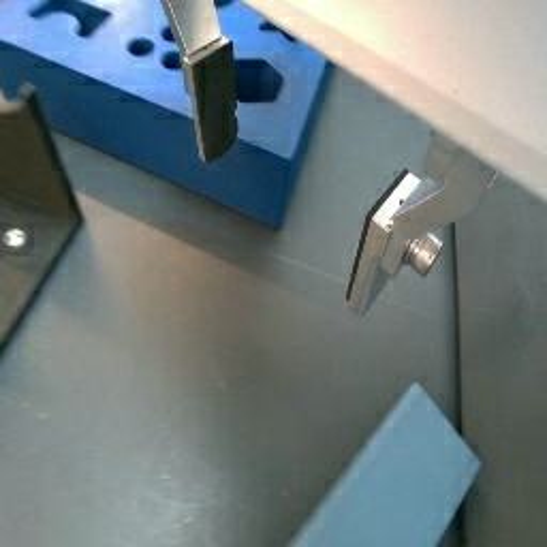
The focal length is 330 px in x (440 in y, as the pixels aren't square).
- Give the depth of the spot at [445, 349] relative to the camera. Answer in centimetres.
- The depth of the spot at [445, 349] is 20.9 cm.
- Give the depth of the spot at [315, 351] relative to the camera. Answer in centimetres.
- The depth of the spot at [315, 351] is 20.0 cm.
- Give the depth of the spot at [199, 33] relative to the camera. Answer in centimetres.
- The depth of the spot at [199, 33] is 14.6 cm.
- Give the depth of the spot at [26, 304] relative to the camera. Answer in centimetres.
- The depth of the spot at [26, 304] is 19.0 cm.
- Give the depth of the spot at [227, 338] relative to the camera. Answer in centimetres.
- The depth of the spot at [227, 338] is 19.8 cm.
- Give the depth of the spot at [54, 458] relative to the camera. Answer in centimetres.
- The depth of the spot at [54, 458] is 16.1 cm.
